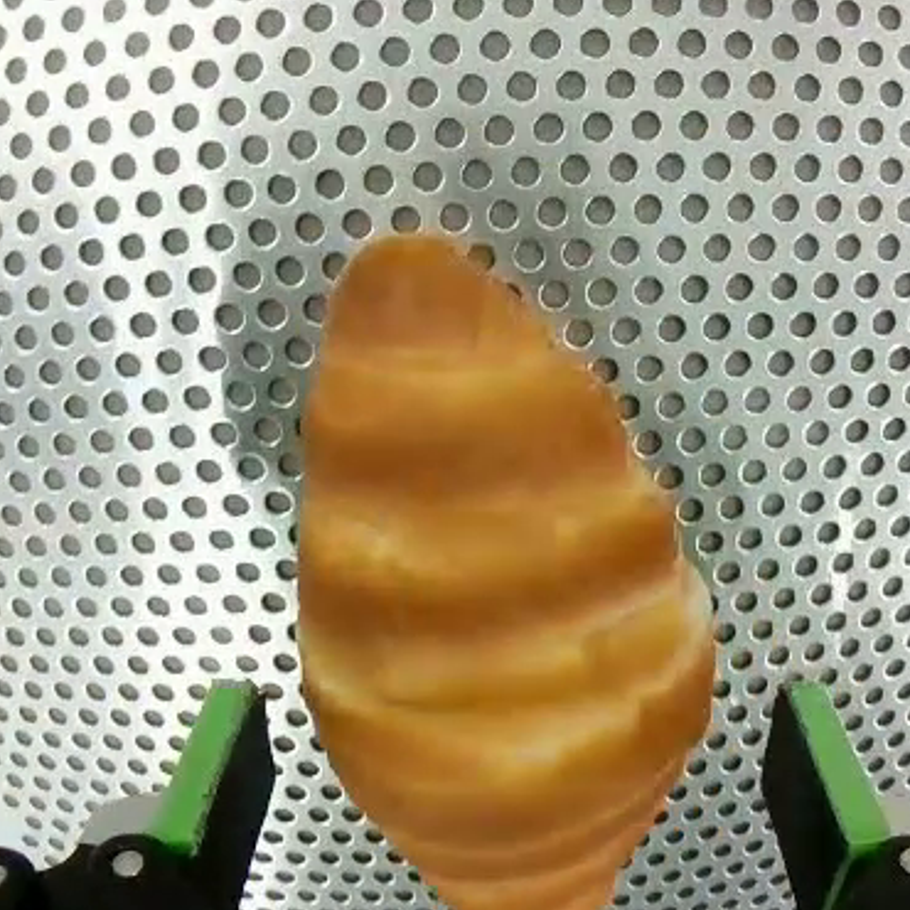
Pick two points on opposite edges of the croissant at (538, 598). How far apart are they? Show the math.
Physical span ≈ 6.5 cm
Endpoints: (301, 598), (709, 598)
Apparent span = 709 - 301 = 408 px
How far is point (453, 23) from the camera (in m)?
0.134
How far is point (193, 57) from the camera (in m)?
0.132
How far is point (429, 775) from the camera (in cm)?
12.7
